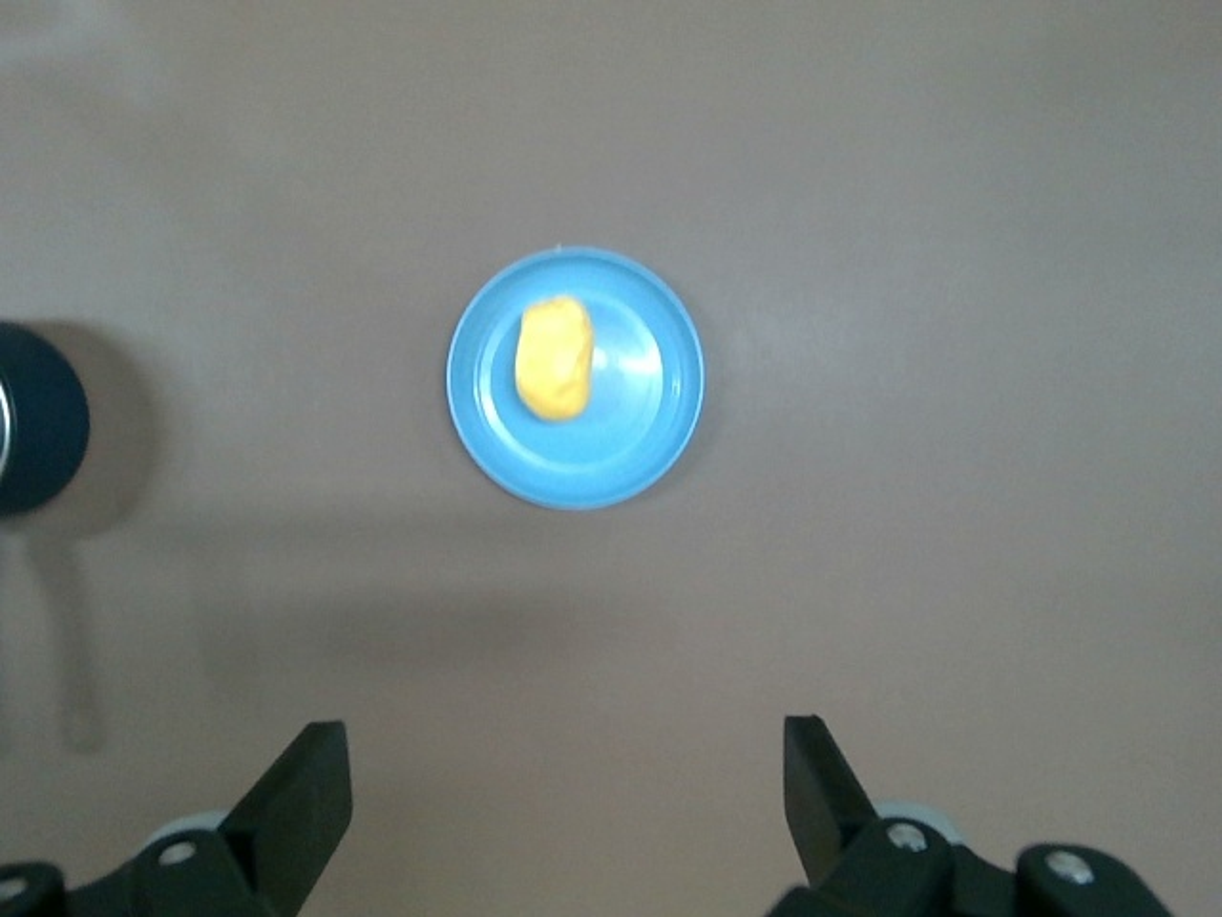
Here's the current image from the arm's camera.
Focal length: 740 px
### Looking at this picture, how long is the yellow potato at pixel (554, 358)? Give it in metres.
Approx. 0.090 metres.

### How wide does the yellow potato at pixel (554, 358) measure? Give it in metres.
Approx. 0.056 metres.

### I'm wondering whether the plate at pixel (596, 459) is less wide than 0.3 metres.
Yes.

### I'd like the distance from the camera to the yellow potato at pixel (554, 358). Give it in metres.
Approx. 0.546 metres.

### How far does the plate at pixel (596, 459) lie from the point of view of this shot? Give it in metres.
Approx. 0.587 metres.

